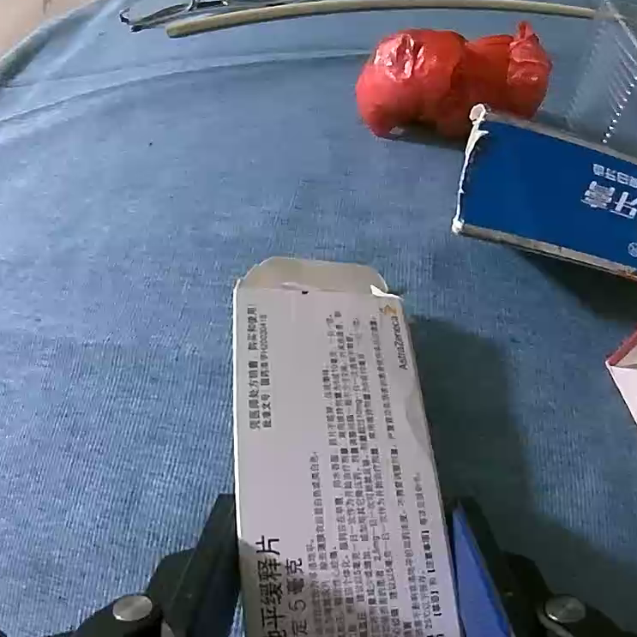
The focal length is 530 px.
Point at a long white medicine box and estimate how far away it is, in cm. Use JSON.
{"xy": [335, 499], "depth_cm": 11.1}
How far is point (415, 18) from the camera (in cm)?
29.5
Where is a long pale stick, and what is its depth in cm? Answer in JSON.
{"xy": [386, 4], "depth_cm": 30.3}
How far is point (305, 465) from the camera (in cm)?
11.5
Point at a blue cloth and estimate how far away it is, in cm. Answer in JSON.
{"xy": [44, 302], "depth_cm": 16.5}
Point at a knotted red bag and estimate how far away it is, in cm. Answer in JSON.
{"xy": [447, 79], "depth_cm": 17.6}
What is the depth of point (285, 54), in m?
0.26
